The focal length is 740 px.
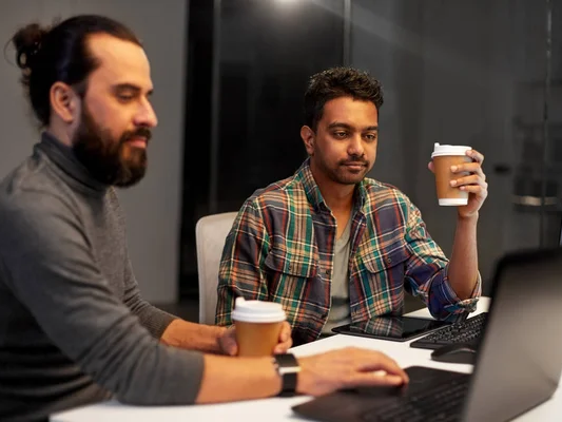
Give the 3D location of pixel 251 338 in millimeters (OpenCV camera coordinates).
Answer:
(-51, 219, 1272)

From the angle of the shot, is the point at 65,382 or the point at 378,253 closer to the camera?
the point at 65,382

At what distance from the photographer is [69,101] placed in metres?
1.37

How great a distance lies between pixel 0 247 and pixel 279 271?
96 centimetres

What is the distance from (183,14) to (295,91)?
0.84 metres

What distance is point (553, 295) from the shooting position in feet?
3.60

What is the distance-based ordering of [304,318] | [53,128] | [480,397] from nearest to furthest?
[480,397]
[53,128]
[304,318]

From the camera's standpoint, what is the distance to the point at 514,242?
3.95 m

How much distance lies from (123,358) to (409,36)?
3.35m

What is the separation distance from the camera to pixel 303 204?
2.16m

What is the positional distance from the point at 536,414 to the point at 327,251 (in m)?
1.00

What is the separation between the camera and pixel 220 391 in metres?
1.15

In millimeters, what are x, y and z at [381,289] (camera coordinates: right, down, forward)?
(285, 224, 2101)

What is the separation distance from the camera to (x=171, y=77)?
4431 mm

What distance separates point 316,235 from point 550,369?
3.25 feet

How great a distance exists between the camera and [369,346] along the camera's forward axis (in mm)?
1583

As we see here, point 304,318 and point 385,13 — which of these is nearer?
point 304,318

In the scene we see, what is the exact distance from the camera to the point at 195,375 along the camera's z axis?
44.8 inches

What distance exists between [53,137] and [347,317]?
1050 millimetres

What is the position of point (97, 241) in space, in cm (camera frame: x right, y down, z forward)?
(-35, 6, 140)

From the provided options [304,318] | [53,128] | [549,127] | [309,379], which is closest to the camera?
[309,379]

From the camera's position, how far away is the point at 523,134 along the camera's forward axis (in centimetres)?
387

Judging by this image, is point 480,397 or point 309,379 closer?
point 480,397
